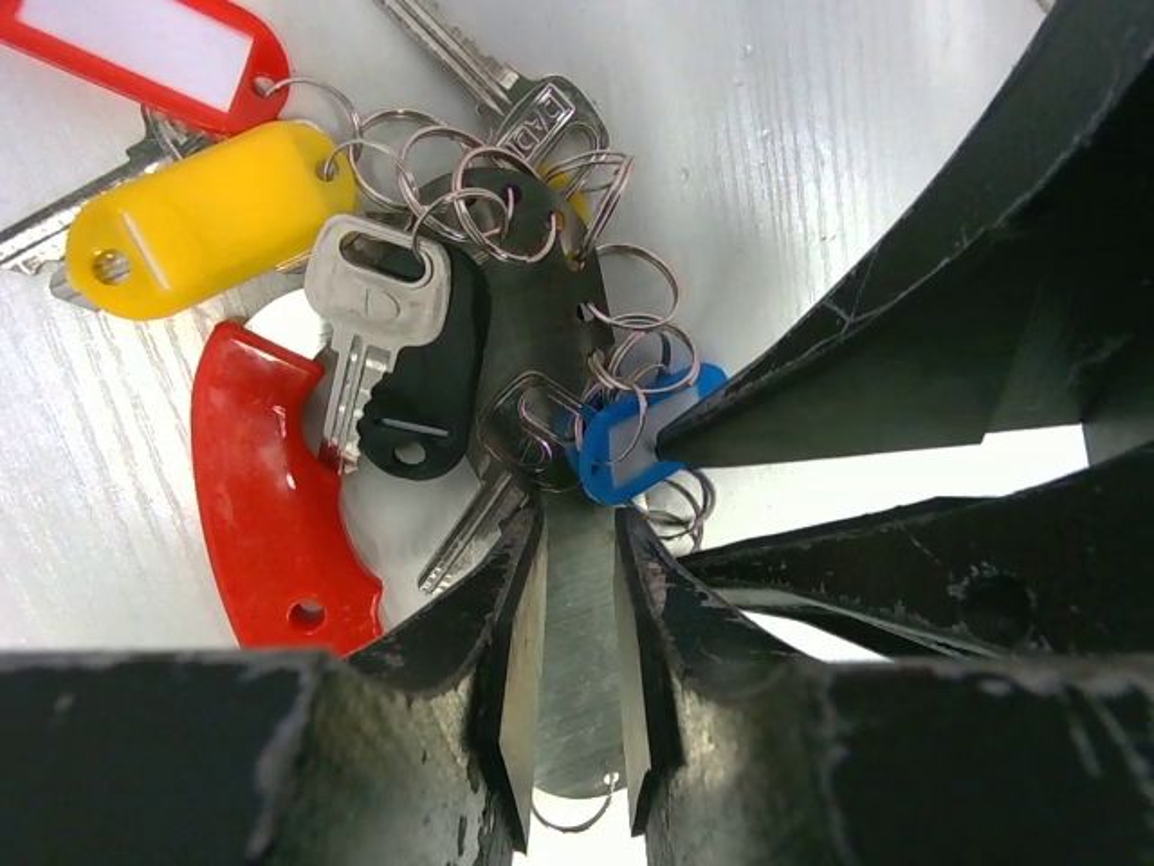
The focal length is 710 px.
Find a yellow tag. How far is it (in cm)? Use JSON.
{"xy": [177, 235], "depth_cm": 11.4}
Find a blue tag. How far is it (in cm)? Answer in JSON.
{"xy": [610, 482], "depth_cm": 14.2}
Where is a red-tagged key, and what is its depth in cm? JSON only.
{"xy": [190, 58], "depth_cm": 11.4}
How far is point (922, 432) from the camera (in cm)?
12.5
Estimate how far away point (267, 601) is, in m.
0.14
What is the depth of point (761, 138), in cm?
15.6
